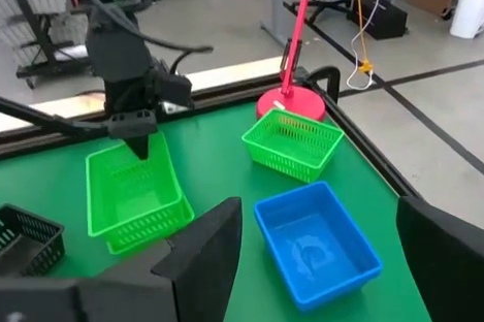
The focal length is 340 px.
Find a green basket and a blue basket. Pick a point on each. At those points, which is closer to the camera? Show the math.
Green basket: at (291, 141), depth ~ 65.5 cm
Blue basket: at (323, 253), depth ~ 46.9 cm
Compare the depths: 46.9 < 65.5
Closer: blue basket
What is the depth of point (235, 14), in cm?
346.9
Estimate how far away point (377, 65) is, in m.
2.68
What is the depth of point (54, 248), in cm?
44.5
